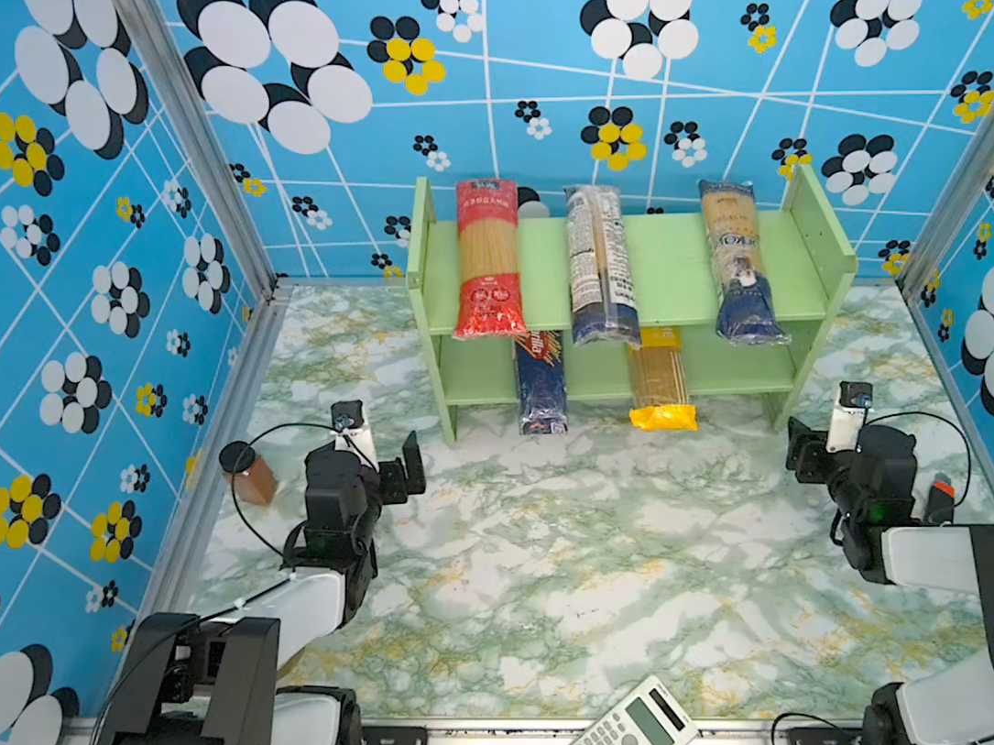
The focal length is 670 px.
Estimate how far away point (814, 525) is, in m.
0.94
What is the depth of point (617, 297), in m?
0.79
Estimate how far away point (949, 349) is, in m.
1.16
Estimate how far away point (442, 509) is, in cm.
95.2
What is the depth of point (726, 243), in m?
0.85
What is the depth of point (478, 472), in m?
0.99
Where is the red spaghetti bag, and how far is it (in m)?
(489, 293), 0.779 m
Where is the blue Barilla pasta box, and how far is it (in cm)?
(541, 385), 87.5 cm
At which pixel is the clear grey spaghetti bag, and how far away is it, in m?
(603, 298), 0.786 m
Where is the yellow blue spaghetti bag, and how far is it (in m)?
(747, 312), 0.762 m
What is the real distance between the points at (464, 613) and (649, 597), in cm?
24.0
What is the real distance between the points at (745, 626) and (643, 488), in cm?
21.9
